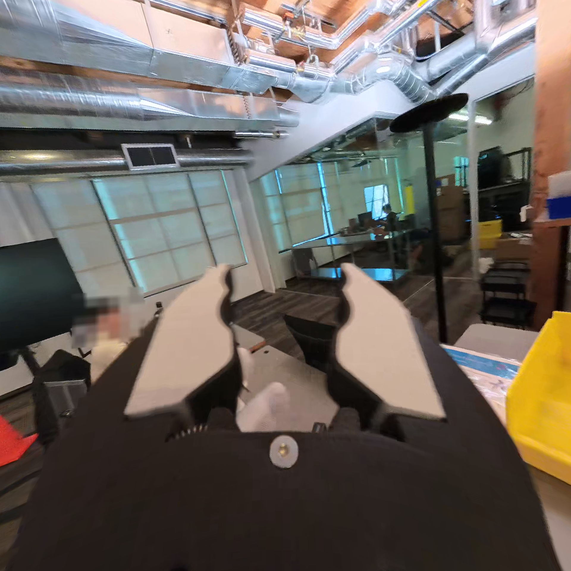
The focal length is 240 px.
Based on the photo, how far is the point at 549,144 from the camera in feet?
5.969

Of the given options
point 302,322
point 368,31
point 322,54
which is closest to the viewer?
point 302,322

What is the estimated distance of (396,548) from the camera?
0.038 meters

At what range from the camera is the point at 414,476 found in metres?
0.045

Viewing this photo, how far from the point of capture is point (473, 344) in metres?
0.574

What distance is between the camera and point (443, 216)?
4720 mm

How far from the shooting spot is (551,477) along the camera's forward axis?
301mm

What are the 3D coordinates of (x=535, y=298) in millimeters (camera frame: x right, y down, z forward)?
(2264, 117, 2167)

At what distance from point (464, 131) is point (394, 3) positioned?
1.926 meters

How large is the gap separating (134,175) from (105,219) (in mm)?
904

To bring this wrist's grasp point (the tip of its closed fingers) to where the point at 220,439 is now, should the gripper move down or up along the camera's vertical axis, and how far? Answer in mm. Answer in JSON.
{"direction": "down", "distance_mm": 43}

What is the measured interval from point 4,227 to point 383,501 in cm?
484.2

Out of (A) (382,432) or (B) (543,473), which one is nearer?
(A) (382,432)

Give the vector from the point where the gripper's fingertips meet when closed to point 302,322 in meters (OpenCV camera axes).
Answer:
(0.094, 0.212, 1.153)

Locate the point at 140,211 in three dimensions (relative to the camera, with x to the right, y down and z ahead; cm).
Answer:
(-256.5, -129.9, 422.9)

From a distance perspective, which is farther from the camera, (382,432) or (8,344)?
(8,344)

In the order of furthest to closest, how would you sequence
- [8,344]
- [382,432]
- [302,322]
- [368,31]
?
[368,31]
[8,344]
[302,322]
[382,432]

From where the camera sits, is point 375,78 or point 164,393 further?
point 375,78

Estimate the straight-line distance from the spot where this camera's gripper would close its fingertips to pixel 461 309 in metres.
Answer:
3.496

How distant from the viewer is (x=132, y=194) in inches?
162.77

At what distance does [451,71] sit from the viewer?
2687 millimetres

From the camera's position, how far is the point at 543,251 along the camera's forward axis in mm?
2031

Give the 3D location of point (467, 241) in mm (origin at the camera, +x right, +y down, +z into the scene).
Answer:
(3570, -858, 4688)

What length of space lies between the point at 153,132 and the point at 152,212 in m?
1.263

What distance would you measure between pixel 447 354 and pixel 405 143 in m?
4.795

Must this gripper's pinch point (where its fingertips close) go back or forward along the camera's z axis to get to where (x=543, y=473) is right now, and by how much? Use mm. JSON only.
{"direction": "forward", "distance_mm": 162}

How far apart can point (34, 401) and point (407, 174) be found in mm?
5069
